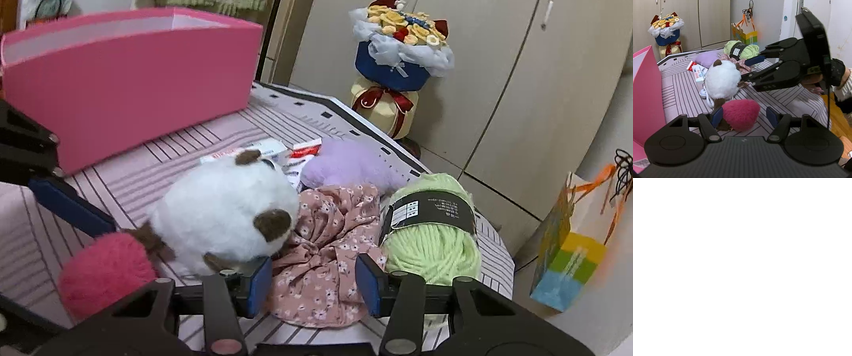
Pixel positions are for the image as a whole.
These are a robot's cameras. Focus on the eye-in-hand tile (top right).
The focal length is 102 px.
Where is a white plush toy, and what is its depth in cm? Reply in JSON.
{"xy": [722, 81], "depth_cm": 17.7}
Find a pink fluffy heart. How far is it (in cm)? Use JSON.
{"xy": [741, 114], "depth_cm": 14.1}
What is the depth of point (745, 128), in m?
0.15
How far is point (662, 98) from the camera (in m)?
0.19
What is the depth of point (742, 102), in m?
0.15
